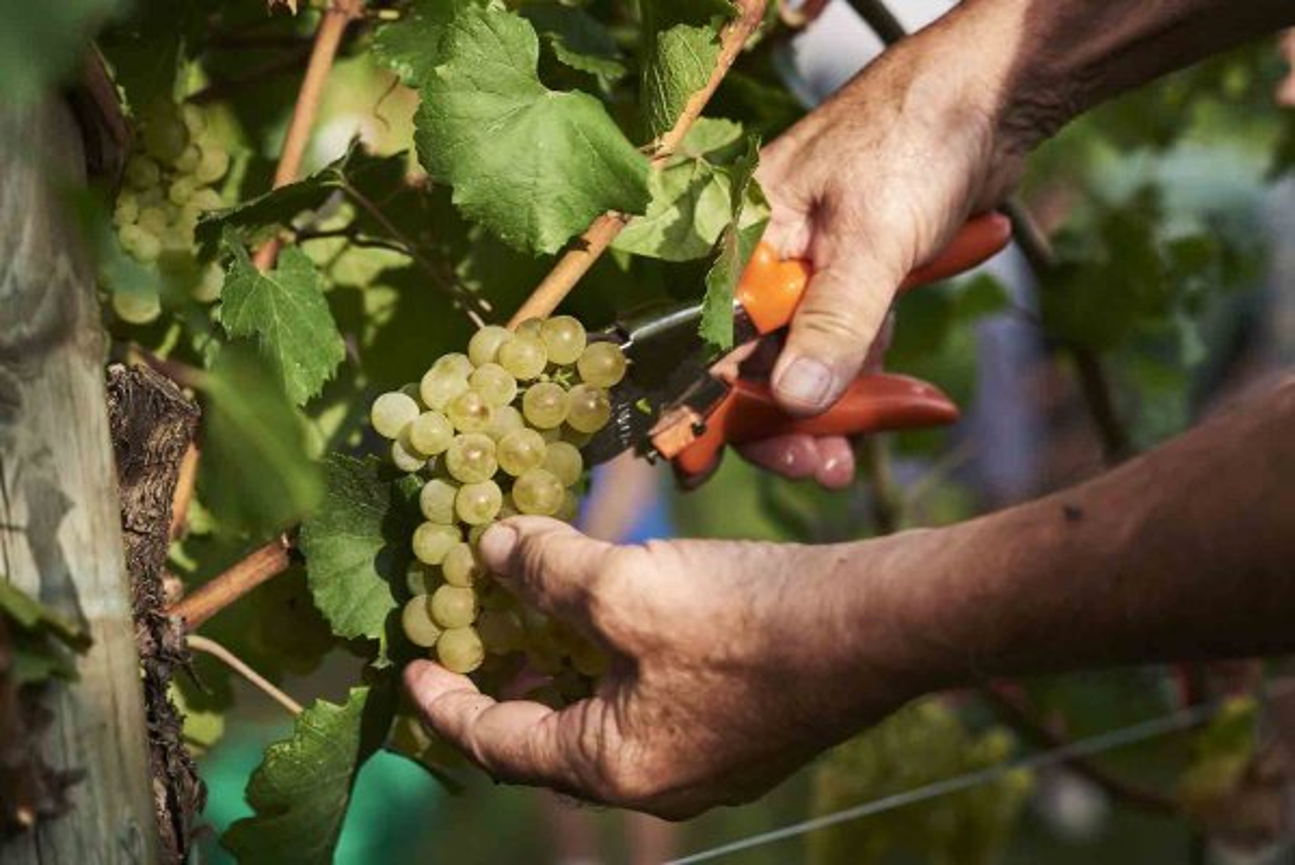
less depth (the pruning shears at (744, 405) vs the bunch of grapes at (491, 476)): The bunch of grapes.
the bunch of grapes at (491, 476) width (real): 72 mm.
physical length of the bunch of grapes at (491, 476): 132 mm.
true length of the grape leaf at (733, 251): 79 mm.
